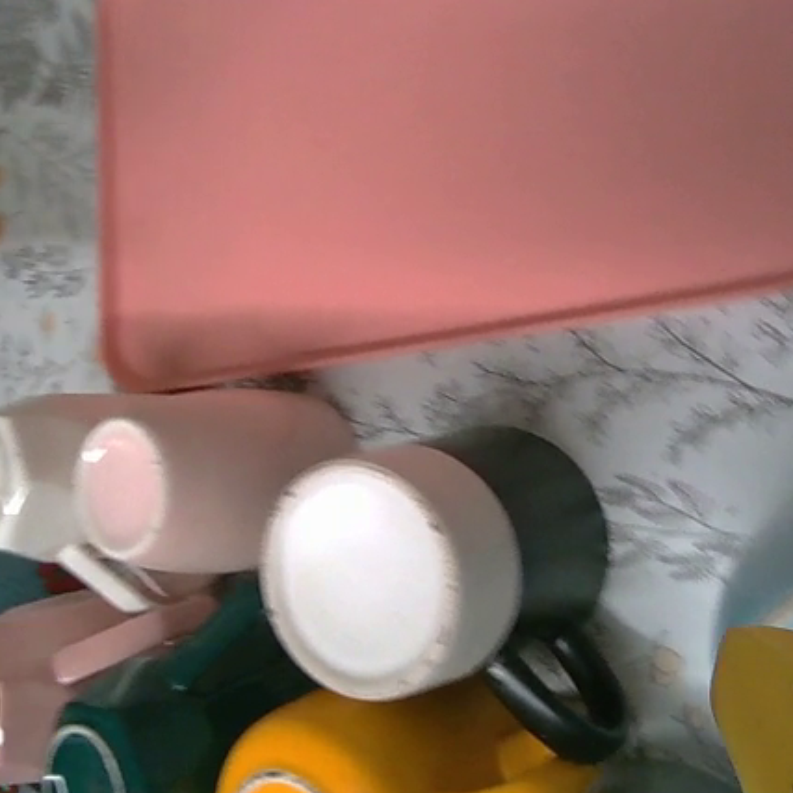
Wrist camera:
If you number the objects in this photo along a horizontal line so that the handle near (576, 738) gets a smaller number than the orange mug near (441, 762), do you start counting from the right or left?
right
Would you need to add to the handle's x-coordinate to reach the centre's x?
no
